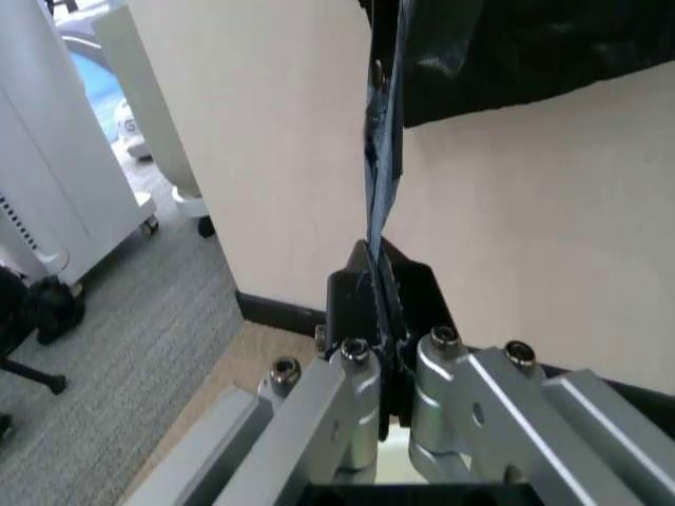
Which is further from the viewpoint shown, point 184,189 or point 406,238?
point 184,189

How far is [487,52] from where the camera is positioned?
0.848 feet

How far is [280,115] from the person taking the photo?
463 millimetres

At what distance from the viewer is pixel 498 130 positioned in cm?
33.6

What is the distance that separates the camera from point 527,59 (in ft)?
0.812

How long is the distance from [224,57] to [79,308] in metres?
0.811

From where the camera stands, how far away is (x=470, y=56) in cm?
26.5

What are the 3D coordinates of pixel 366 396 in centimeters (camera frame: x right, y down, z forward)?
(0.8, 2.6, 8.6)

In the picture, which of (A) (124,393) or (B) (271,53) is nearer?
(B) (271,53)

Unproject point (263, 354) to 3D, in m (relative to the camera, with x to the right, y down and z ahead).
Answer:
(-0.136, 0.143, 0.664)

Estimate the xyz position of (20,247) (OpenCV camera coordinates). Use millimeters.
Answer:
(-841, -18, 915)

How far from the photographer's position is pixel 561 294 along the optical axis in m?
0.379

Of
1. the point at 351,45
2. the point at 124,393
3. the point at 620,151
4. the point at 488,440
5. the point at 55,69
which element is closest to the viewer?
the point at 488,440

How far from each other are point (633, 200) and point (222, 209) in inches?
22.67

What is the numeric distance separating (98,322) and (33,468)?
13.44 inches

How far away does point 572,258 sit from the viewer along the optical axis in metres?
0.356

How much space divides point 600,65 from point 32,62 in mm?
1197

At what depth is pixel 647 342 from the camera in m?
0.355

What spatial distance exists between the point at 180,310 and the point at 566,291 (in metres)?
0.808

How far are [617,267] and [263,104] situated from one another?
0.433m

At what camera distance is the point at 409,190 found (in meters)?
0.416

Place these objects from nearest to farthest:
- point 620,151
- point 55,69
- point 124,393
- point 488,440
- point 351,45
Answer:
point 488,440, point 620,151, point 351,45, point 124,393, point 55,69

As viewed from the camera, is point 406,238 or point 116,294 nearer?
point 406,238
